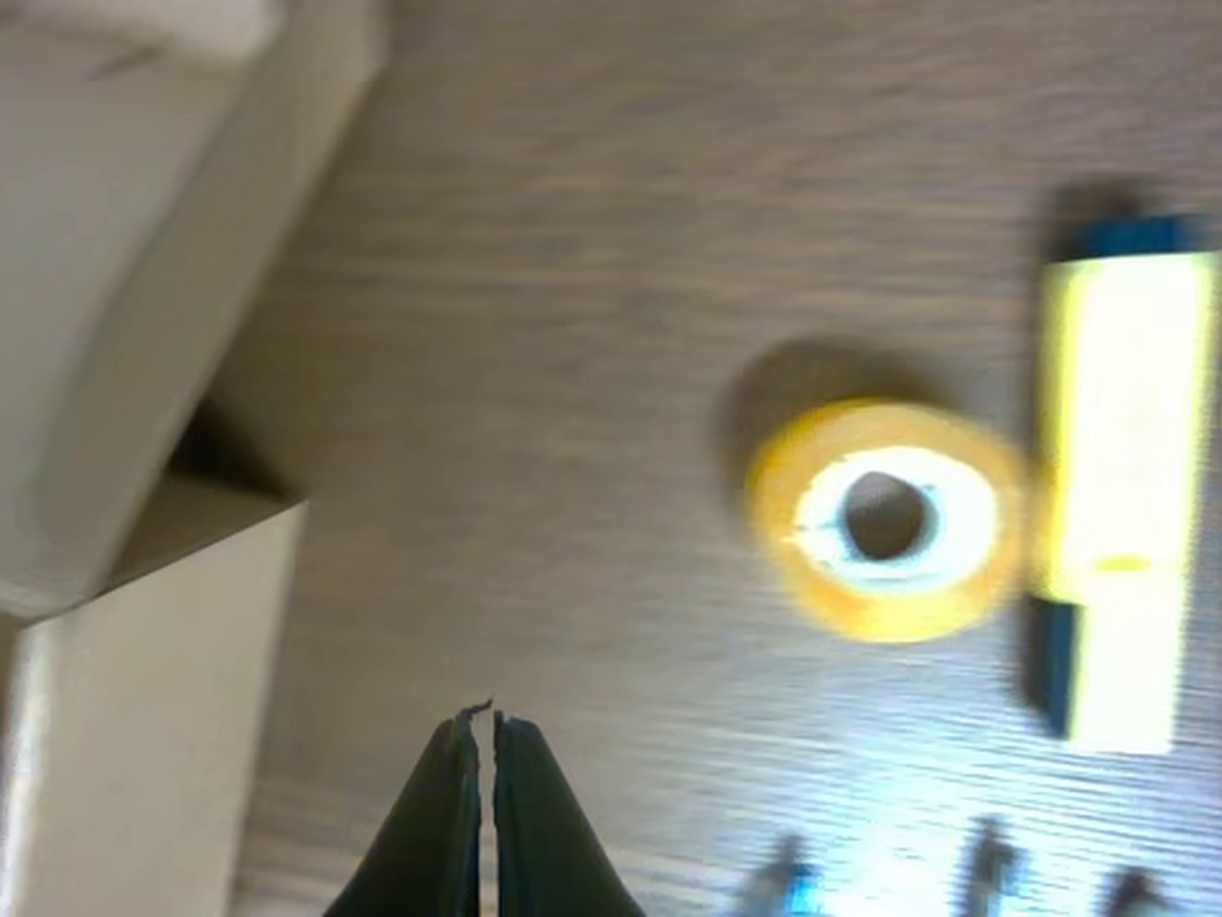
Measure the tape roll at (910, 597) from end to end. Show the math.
True size ≈ 5.7 cm
Endpoints: (752, 520), (1022, 520)
Size in the image = 1022 − 752 = 270 px
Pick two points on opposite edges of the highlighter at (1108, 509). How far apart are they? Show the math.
True size ≈ 11.7 cm
Endpoints: (1082, 750), (1141, 218)
Size in the image = √((1141 − 1082)² + (750 − 218)²) = 535 px
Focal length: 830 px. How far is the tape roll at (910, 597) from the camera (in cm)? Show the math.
Depth = focal length × true size / size in the image = 830 × 5.7 / 270 = 17.5 cm
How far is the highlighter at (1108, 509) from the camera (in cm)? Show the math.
Depth = focal length × true size / size in the image = 830 × 11.7 / 535 = 18.2 cm
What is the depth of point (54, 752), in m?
0.134
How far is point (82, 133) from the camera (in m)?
0.164
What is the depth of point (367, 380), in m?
0.212
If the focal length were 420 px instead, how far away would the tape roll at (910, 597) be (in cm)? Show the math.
Depth = focal length × true size / size in the image = 420 × 5.7 / 270 = 8.9 cm
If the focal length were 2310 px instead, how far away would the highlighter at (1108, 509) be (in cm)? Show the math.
Depth = focal length × true size / size in the image = 2310 × 11.7 / 535 = 50.5 cm
